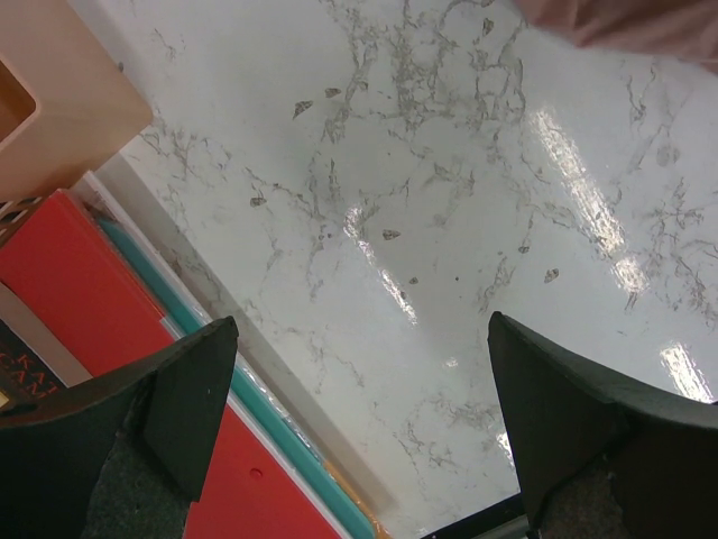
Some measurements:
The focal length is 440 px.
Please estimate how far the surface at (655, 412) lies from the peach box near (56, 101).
23.6 cm
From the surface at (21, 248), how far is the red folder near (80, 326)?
5.4 cm
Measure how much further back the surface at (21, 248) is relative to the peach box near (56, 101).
6.1 cm
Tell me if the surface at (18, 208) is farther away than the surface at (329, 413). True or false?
False
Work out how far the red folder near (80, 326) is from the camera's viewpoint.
26.4 cm
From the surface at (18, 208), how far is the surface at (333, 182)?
18.4 cm
